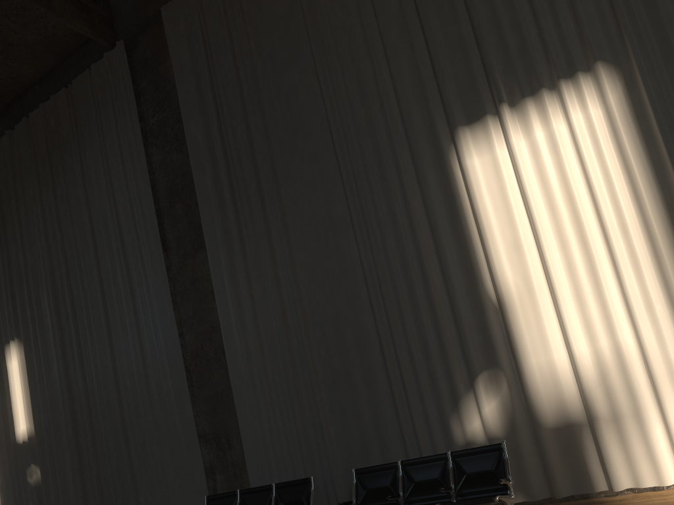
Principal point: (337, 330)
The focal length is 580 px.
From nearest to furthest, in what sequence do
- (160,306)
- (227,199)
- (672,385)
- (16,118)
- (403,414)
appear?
(672,385) < (403,414) < (227,199) < (160,306) < (16,118)

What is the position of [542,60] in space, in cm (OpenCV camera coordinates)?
(230, -302, 646)

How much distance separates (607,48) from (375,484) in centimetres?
530

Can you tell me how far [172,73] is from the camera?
967 cm

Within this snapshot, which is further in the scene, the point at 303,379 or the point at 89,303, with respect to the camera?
the point at 89,303

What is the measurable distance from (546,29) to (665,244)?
2.73 m

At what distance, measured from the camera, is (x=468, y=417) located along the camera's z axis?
673 cm

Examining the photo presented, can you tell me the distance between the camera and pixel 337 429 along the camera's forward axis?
7675 mm

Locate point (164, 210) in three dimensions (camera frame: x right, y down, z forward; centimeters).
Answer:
(-288, -201, 969)

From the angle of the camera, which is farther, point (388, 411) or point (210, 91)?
point (210, 91)

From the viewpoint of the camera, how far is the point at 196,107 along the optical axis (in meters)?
9.11

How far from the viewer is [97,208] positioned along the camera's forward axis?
10375 millimetres

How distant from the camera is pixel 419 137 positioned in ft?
23.4

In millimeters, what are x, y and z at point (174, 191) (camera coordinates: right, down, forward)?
(-2688, -2316, 9583)

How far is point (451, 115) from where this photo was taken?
690 cm

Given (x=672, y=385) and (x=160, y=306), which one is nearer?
(x=672, y=385)

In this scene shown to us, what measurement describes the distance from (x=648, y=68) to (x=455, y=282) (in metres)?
2.90

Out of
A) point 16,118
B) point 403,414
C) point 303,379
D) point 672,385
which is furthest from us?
point 16,118

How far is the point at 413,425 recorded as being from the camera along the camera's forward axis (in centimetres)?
716

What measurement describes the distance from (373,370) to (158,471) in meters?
4.29

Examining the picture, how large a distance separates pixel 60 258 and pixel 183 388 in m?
3.97

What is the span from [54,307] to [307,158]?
19.6 feet

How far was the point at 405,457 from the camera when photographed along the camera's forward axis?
7194 millimetres
